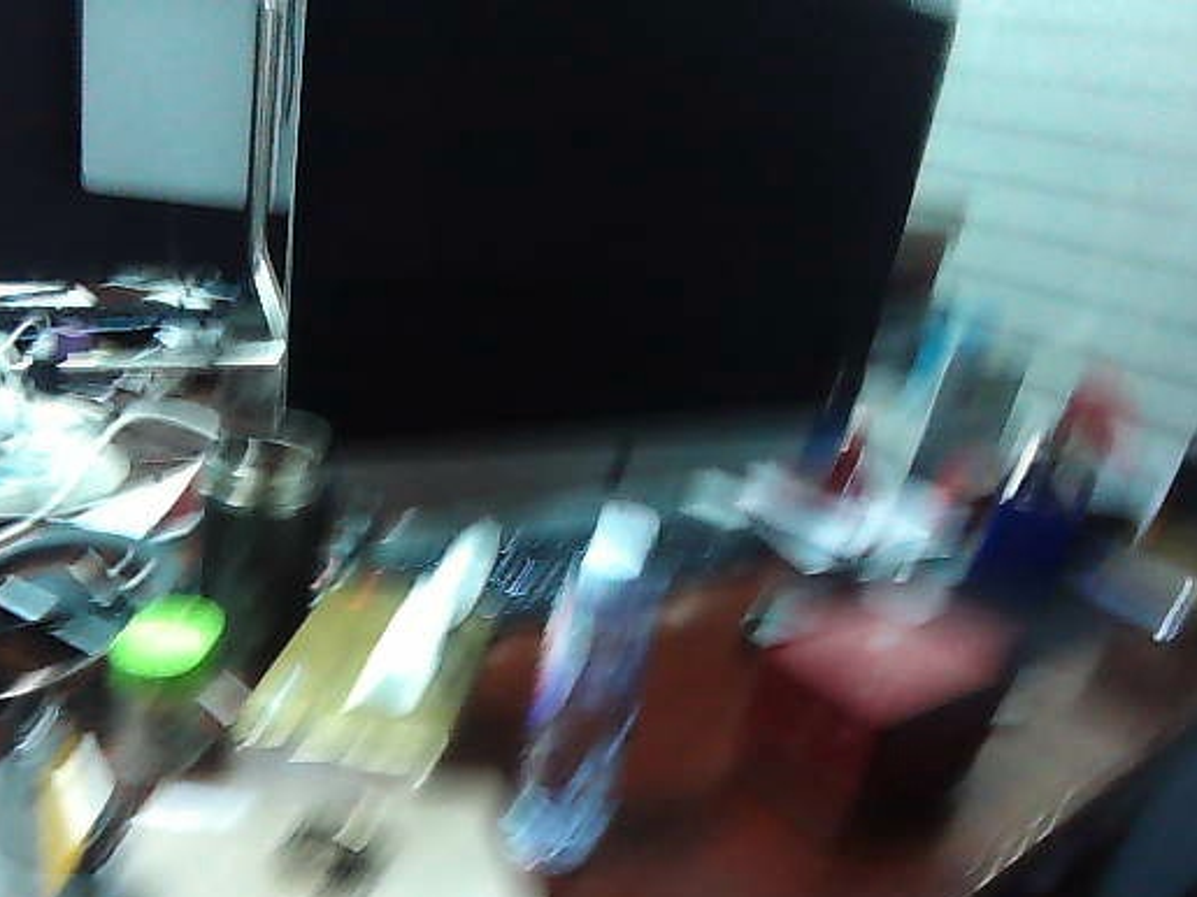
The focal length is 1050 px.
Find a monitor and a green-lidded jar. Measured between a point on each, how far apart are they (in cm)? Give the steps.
Monitor: pixel (589, 210), depth ≈ 79.7 cm
Green-lidded jar: pixel (163, 640), depth ≈ 59.1 cm
Gap across the image ≈ 39.8 cm
Depth gap = 79.7 - 59.1 = 20.6 cm
Straight-line distance = √(gap across the image² + depth gap²) = √(39.8² + 20.6²) = 44.8 cm
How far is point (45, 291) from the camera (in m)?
1.397
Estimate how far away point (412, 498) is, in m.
0.810
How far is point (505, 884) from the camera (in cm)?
44.3
